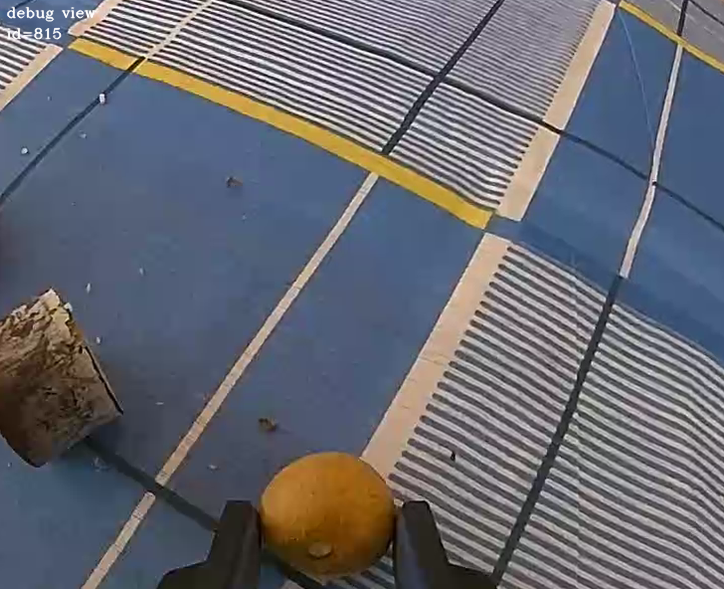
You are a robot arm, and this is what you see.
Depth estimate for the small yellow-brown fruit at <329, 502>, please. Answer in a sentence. The camera is separated from the small yellow-brown fruit at <329, 502> by 11.2 centimeters.
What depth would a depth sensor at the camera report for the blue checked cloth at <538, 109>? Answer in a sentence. The depth of the blue checked cloth at <538, 109> is 20.0 centimeters.
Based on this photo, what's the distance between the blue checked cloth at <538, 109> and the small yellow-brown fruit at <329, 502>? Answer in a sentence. distance from the blue checked cloth at <538, 109> to the small yellow-brown fruit at <329, 502> is roughly 15.2 centimeters
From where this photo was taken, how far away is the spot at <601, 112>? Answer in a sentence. The image puts the spot at <601, 112> at a depth of 20.3 centimeters.
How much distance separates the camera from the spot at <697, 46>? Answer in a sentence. From where the picture was taken, the spot at <697, 46> is about 23.9 centimeters away.
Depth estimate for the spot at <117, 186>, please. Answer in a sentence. The scene depth at the spot at <117, 186> is 16.9 centimeters.
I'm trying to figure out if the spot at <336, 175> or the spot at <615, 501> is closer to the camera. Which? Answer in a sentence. Between the spot at <615, 501> and the spot at <336, 175>, the nearer to the camera turns out to be the spot at <615, 501>.
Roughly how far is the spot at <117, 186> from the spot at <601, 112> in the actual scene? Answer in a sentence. The distance separating the spot at <117, 186> and the spot at <601, 112> is roughly 16.5 centimeters.
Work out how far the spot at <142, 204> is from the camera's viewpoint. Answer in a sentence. The spot at <142, 204> is at a depth of 16.7 centimeters.
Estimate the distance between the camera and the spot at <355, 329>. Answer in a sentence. From the lens, the spot at <355, 329> is about 15.4 centimeters away.
